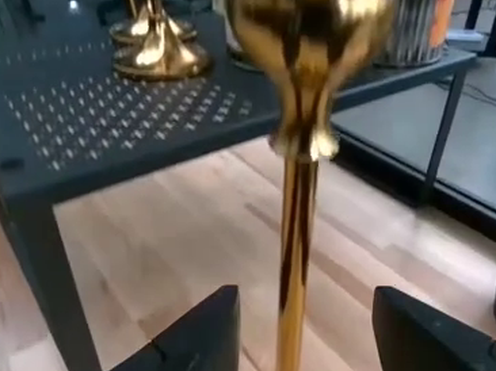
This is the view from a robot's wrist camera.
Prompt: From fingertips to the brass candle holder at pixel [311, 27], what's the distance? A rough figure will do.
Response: 7 cm.

